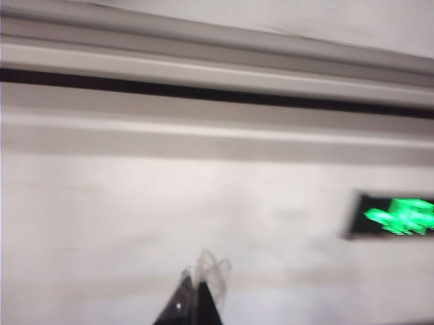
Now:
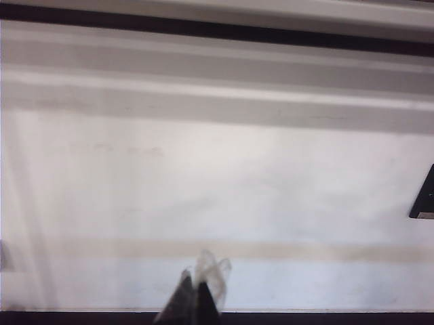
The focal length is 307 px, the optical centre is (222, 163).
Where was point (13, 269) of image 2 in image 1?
out of view
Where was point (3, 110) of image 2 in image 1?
out of view
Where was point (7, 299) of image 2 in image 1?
out of view
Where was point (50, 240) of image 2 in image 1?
out of view
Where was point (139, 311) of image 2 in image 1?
out of view
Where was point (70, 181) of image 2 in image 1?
out of view
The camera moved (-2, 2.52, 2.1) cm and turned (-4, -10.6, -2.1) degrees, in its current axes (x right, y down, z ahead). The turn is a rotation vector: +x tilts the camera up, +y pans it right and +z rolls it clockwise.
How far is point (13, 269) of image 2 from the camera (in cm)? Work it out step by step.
In image 1: out of view, so can't triangulate
Depth by eye ≈ 44.1 cm
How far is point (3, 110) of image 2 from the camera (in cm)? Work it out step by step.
In image 1: out of view, so can't triangulate
Depth by eye ≈ 32.2 cm
